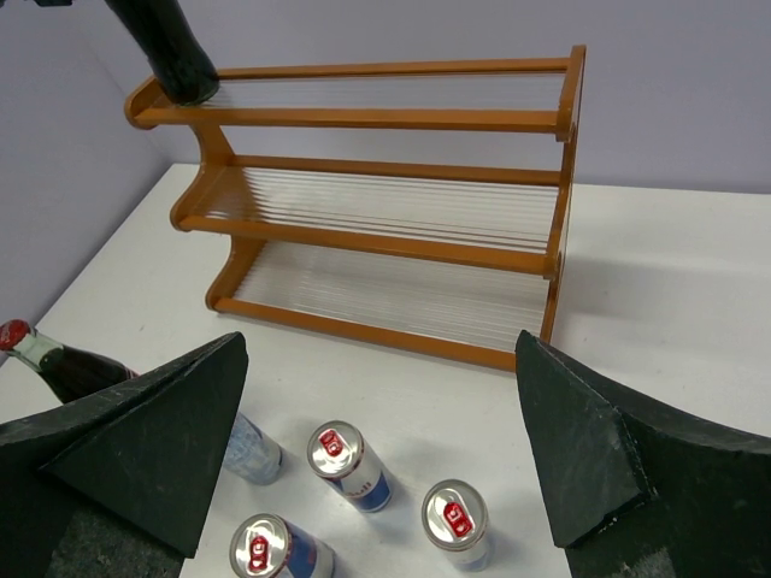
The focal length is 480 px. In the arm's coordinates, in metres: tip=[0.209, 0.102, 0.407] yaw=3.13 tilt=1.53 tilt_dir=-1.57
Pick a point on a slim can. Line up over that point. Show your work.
Slim can: at (453, 514)
Going straight down, the gripper lands at: (471, 525)
Gap right in the picture ≈ -0.013 m
Gap up in the picture ≈ 0.008 m
Picture right, in the arm's axes = (cos(yaw), sin(yaw)) = (cos(3.13), sin(3.13)) = (-1.000, 0.012)
Picture up, in the arm's axes = (-sin(yaw), cos(yaw)) = (-0.012, -1.000)
Move = gap right × picture right + gap up × picture up = -0.013 × (-1.000, 0.012) + 0.008 × (-0.012, -1.000) = (0.013, -0.008) m
New position = tip + move = (0.209, 0.102) + (0.013, -0.008) = (0.222, 0.094) m
Length of the move = √(0.013² + (-0.008)²) = 0.015 m
Lined up before the move (within 0.02 m)? 0.015 < 0.02, so yes
